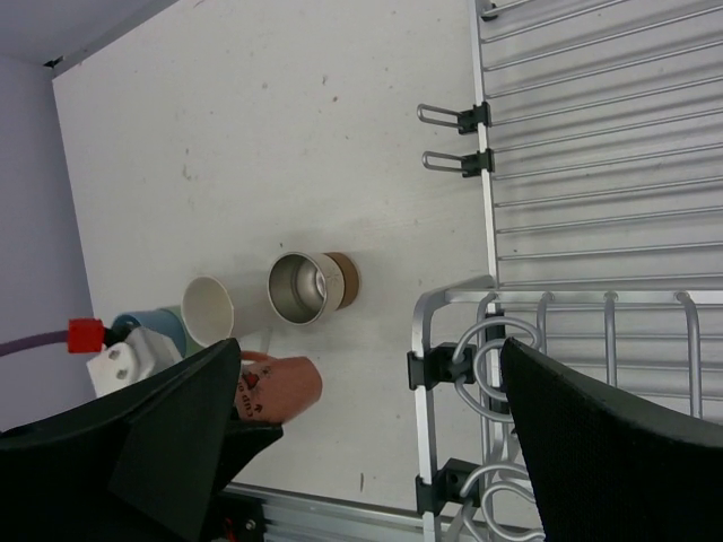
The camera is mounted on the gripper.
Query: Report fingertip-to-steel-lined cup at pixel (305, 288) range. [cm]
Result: 38.0 cm.
